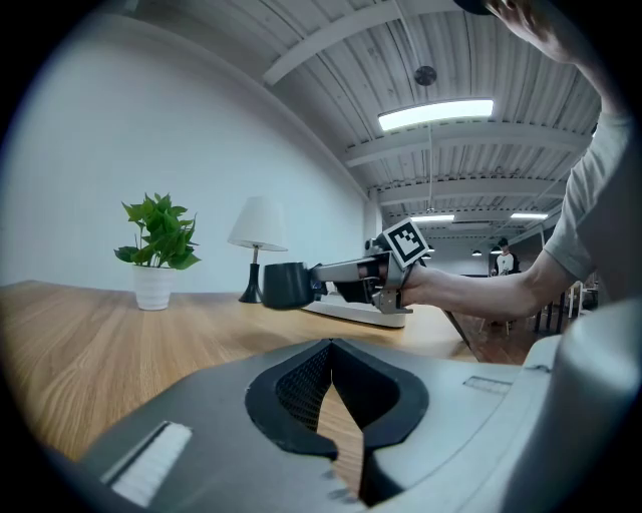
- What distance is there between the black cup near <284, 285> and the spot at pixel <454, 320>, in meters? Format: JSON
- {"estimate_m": 0.243}
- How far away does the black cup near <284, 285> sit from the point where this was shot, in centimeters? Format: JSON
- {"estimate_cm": 20.1}
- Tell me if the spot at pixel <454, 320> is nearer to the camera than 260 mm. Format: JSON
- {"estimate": true}
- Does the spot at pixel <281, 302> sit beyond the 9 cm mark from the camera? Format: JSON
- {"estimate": true}
